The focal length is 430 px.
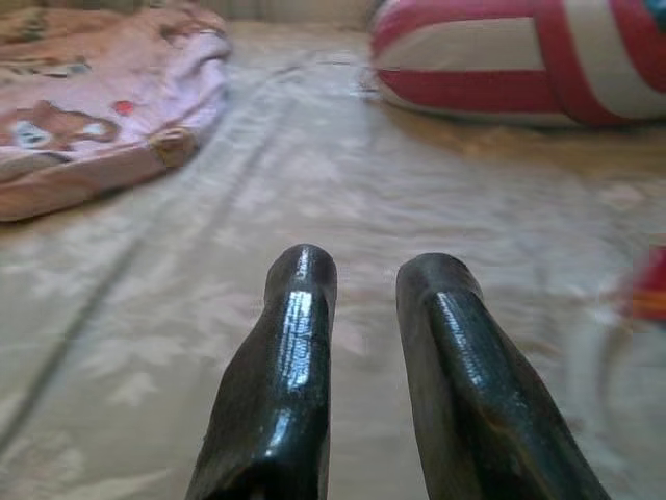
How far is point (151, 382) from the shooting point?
0.32m

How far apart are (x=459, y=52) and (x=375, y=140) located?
17.8 cm

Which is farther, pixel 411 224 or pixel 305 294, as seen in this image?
pixel 411 224

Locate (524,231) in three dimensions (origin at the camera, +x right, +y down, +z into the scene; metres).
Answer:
(0.219, -0.019, 0.474)

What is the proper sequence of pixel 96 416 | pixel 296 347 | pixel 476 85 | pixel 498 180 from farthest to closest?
pixel 476 85
pixel 498 180
pixel 96 416
pixel 296 347

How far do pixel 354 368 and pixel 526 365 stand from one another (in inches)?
10.81

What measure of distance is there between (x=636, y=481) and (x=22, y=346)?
0.46 metres

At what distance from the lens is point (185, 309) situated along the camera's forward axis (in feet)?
1.22

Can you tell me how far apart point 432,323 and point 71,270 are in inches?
17.08

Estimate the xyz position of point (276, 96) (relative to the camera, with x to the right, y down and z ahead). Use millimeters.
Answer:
(-107, -287, 791)

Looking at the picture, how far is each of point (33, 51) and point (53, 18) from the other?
0.22 m

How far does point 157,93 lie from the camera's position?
0.71m

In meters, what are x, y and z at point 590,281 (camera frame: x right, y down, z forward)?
(0.253, 0.033, 0.406)

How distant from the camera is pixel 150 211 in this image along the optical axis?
1.603 ft

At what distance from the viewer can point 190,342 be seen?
0.35m

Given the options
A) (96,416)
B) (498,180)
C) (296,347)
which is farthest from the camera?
(498,180)

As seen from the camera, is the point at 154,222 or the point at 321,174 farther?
the point at 321,174

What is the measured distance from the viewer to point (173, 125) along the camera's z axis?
0.60m

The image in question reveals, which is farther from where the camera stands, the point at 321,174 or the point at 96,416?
the point at 321,174

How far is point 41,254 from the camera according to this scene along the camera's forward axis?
1.394ft

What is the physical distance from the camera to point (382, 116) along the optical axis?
0.73m

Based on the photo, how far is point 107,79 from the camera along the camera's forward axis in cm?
78.8

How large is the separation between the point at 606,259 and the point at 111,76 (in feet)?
2.85
